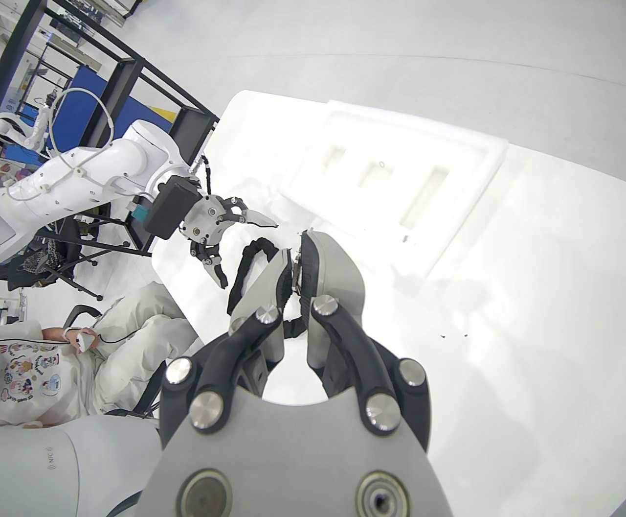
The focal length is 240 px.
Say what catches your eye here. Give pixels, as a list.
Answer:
- small metal key (295, 270)

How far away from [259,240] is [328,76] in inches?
49.85

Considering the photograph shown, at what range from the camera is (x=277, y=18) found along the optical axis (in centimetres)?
161.7

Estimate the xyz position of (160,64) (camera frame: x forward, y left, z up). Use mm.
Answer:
(2671, 1745, 2248)

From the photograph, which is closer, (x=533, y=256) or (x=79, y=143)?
(x=533, y=256)

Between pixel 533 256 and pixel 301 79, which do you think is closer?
pixel 533 256

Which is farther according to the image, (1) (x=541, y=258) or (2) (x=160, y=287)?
(2) (x=160, y=287)

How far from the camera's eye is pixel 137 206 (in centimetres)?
25.3

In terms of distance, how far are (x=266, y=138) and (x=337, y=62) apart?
1084mm

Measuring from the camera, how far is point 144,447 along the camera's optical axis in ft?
1.467

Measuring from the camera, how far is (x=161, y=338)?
2.728 feet

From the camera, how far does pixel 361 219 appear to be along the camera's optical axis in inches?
14.43

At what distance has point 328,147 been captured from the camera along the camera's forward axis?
42.3cm

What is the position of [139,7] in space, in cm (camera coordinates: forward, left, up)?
(396.6, 313.5, 463.2)

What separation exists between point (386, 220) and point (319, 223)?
0.433 ft

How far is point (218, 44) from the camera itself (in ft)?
6.521

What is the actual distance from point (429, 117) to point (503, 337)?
3.255 feet

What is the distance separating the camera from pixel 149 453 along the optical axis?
44.5 centimetres
